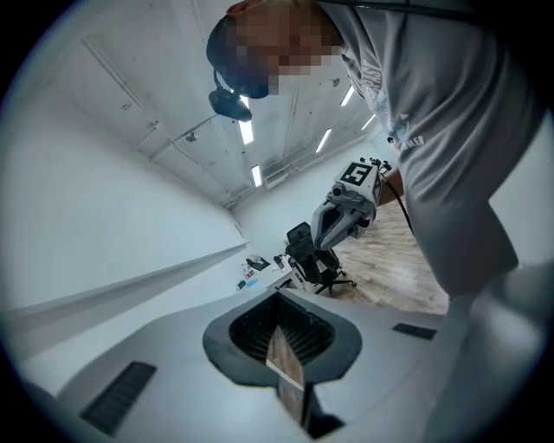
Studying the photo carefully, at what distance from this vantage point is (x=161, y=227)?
1.03m

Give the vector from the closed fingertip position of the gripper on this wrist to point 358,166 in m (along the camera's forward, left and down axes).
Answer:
(0.112, -0.151, -0.164)

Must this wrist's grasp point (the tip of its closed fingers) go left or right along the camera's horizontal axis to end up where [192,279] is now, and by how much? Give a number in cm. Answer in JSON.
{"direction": "left", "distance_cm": 91.0}

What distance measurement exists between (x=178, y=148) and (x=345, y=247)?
351.4cm

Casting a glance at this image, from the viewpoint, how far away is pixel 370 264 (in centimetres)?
161.5

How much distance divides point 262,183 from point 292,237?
12.852 feet

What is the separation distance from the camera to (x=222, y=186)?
352.2 centimetres

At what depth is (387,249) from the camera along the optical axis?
162.0 centimetres

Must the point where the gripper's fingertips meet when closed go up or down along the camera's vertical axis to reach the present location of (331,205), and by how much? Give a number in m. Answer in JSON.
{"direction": "up", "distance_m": 0.087}

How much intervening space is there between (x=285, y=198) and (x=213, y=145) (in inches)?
122.12

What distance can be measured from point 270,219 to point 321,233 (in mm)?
4512

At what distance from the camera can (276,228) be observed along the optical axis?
466.8cm

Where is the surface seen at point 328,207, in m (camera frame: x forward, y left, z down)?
(0.244, -0.098, -0.030)

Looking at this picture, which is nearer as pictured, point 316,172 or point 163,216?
point 163,216

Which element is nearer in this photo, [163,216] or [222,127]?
[163,216]

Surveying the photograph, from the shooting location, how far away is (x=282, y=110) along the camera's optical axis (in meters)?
2.48

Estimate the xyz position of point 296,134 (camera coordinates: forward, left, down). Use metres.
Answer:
(3.542, -0.564, -2.699)

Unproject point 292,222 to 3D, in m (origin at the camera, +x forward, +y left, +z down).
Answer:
(4.688, -0.510, 0.012)

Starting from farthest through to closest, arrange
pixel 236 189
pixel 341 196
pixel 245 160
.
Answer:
pixel 236 189 → pixel 245 160 → pixel 341 196

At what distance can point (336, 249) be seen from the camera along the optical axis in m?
2.81

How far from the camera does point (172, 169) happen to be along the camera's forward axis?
185.6 cm

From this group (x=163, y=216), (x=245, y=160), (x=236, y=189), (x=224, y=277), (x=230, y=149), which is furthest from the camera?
(x=236, y=189)

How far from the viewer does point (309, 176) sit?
4998 millimetres

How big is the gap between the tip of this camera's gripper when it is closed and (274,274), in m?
1.56

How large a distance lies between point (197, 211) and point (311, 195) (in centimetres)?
391.8

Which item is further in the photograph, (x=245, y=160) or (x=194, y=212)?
(x=245, y=160)

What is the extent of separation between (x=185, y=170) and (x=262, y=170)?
2.64 metres
